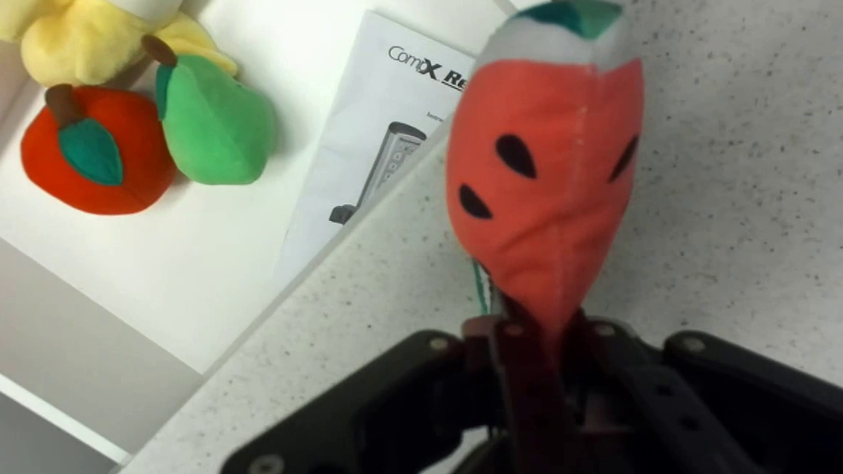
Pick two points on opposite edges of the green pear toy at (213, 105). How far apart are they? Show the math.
Real span ≈ 6.0 cm
Endpoints: (160, 118), (261, 95)
Apparent span = √((261 − 160)² + (118 − 95)²) = 104 px
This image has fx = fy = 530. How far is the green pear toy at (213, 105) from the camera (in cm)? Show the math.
Depth = focal length × real span ÷ apparent span = 530 × 6.0 ÷ 104 = 30.6 cm
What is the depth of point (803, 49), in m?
0.176
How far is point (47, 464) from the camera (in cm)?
47.0
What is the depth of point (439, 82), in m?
0.335
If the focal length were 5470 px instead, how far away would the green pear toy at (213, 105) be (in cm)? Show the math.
Depth = focal length × real span ÷ apparent span = 5470 × 6.0 ÷ 104 = 315.6 cm
